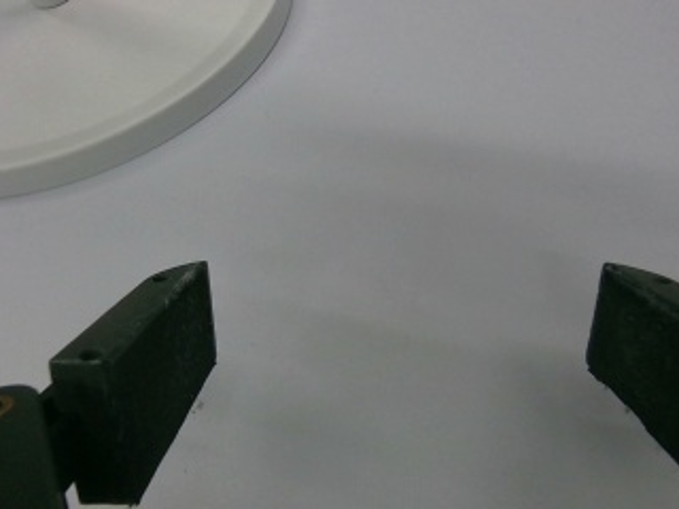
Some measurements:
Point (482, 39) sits 172 mm from the camera.
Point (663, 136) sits 142 mm from the camera.
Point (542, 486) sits 96 mm from the camera.
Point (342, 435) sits 104 mm from the camera.
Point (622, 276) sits 80 mm from the camera.
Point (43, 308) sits 127 mm from the camera.
